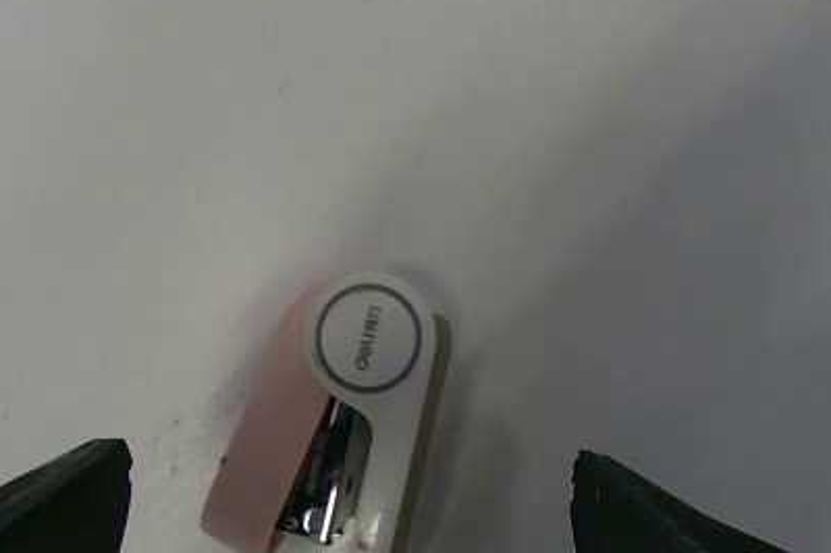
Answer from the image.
- What's the camera depth reading for the pink stapler?
1) 16.3 centimeters
2) 9.4 centimeters
- 1)
- Quick check: the pink stapler wider than 2 centimeters?
1) Yes
2) No
- 1)
- Check the length of the pink stapler.
1) 8.3 centimeters
2) 5.6 centimeters
- 2)
